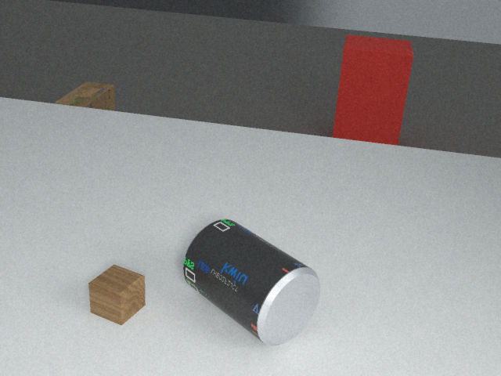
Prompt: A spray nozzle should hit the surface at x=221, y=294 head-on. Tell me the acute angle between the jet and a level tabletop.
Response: Around 3 degrees

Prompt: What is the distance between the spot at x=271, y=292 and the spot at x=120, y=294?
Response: Around 0.13 m

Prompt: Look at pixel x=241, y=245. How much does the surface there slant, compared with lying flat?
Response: Around 12 degrees

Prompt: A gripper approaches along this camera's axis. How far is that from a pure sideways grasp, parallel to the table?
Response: Around 26 degrees

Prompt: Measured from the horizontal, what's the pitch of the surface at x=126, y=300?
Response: Around 90 degrees

